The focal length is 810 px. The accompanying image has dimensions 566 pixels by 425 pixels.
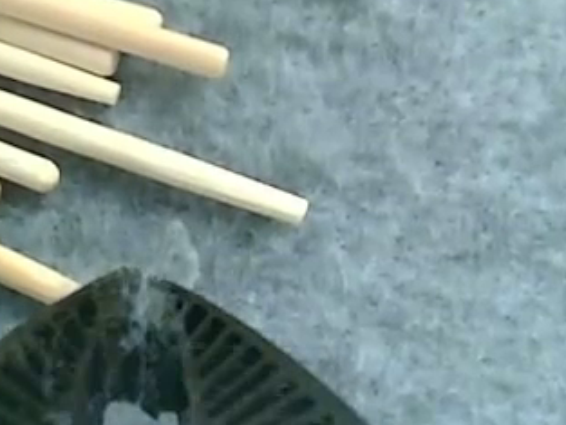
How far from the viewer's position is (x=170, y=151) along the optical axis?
13.6cm

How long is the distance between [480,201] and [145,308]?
60 millimetres

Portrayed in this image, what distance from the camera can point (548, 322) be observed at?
0.463 feet

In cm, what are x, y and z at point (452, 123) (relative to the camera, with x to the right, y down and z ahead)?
(2.9, -1.5, 14.2)

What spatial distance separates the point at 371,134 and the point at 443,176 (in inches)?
0.55

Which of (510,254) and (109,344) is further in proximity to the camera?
(510,254)

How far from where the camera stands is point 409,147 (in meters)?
0.142

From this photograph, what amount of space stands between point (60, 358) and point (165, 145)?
0.047 metres

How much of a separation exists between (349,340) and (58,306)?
50 millimetres

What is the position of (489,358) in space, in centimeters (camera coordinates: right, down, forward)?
(3.3, 2.3, 14.0)

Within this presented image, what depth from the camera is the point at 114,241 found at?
13.8 cm

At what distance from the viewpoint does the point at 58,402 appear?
0.097 metres

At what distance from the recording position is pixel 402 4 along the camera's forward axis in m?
0.143

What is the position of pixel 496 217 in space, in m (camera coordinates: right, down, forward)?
(0.035, 0.001, 0.142)

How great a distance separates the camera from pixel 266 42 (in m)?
0.142

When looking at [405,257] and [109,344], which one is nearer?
[109,344]

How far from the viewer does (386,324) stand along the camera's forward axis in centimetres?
14.0

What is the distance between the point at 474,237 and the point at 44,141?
0.075 m

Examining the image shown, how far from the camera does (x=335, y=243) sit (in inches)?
5.51

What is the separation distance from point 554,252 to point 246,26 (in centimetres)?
6.4

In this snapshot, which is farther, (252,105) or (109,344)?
(252,105)
